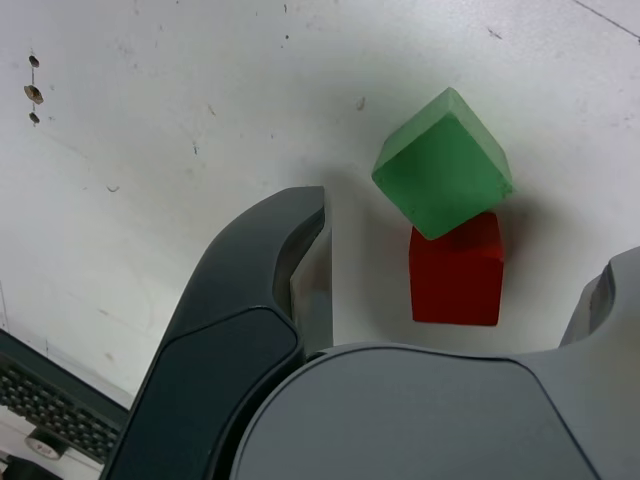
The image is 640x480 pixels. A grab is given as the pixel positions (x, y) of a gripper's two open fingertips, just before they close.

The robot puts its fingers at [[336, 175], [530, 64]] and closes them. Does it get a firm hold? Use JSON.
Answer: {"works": true}

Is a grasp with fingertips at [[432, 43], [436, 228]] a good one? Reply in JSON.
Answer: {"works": false, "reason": "blocked"}

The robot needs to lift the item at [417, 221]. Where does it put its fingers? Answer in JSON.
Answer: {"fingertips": [[354, 177], [539, 116]]}

